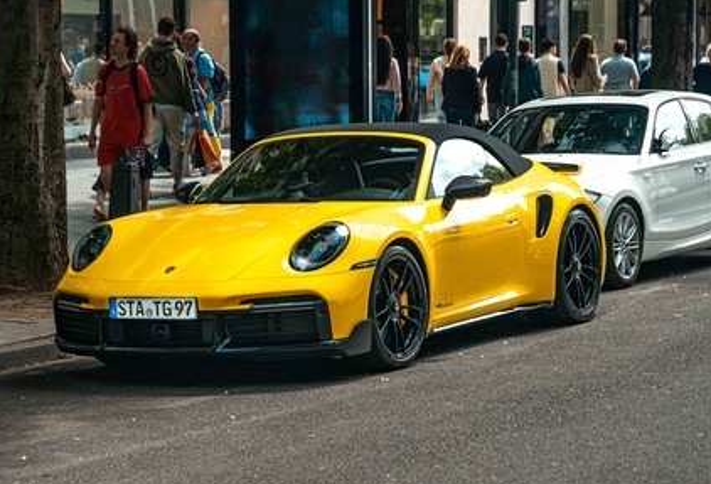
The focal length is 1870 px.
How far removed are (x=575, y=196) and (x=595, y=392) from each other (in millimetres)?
2832

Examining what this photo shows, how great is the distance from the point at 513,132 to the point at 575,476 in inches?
313

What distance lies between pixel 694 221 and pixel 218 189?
5033 mm

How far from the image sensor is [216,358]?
30.8 ft

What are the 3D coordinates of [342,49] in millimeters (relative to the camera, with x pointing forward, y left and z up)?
(17275, 117, 1782)

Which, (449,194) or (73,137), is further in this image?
(73,137)

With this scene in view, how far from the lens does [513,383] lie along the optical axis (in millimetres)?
9429

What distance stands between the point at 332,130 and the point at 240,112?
21.9ft

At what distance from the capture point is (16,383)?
32.4 feet

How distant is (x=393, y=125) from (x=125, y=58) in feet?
21.2

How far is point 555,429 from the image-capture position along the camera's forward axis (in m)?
8.12

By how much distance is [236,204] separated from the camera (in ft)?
35.0

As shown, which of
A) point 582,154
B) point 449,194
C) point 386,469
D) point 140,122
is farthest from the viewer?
point 140,122

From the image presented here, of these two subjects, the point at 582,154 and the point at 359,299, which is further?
the point at 582,154

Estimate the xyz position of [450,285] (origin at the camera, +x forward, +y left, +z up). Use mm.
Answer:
(10407, -530, -244)

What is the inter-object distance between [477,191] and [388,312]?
1.03 metres

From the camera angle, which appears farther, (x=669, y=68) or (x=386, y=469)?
(x=669, y=68)

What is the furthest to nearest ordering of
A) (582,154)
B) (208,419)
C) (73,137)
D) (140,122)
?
(73,137), (140,122), (582,154), (208,419)

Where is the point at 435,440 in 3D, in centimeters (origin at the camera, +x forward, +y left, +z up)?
(791, -34, -84)

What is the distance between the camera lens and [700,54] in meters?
43.8

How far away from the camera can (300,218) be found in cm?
998

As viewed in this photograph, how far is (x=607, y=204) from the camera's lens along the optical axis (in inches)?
529

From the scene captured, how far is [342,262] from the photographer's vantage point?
31.2ft
